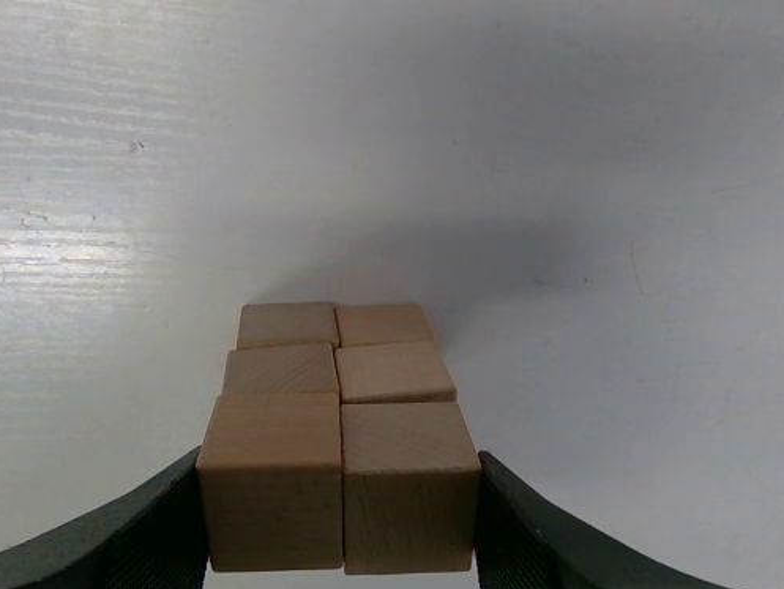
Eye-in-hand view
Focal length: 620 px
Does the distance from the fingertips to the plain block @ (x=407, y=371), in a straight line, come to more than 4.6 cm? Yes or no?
no
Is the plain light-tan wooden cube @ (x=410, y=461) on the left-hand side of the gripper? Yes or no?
no
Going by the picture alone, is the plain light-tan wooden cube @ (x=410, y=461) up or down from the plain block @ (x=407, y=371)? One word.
down
